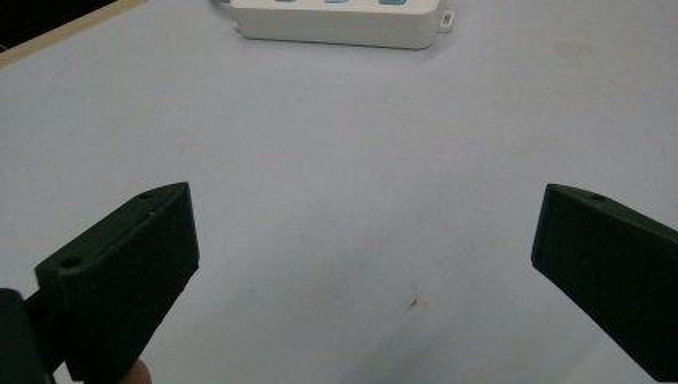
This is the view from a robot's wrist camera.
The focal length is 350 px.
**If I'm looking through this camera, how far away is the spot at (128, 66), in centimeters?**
30.1 centimeters or so.

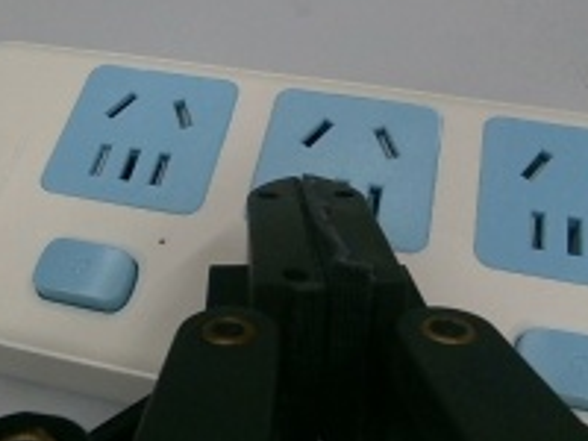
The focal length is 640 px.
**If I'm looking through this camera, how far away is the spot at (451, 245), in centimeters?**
11.6 centimeters or so.

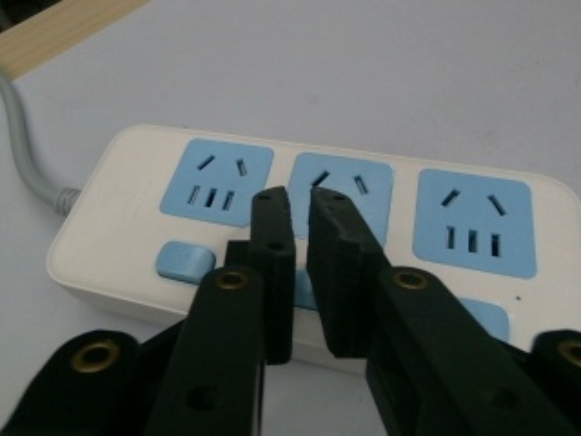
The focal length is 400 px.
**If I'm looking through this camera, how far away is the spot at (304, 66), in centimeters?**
20.9 centimeters or so.

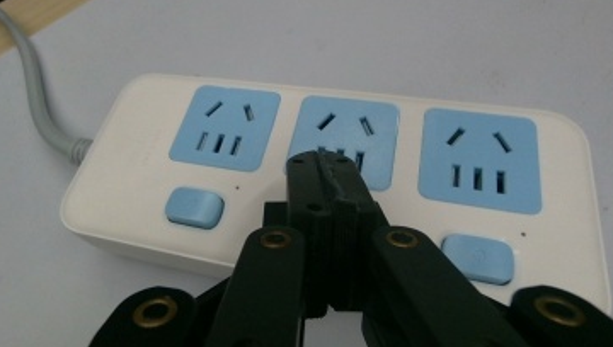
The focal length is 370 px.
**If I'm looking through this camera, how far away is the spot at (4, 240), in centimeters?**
14.9 centimeters or so.

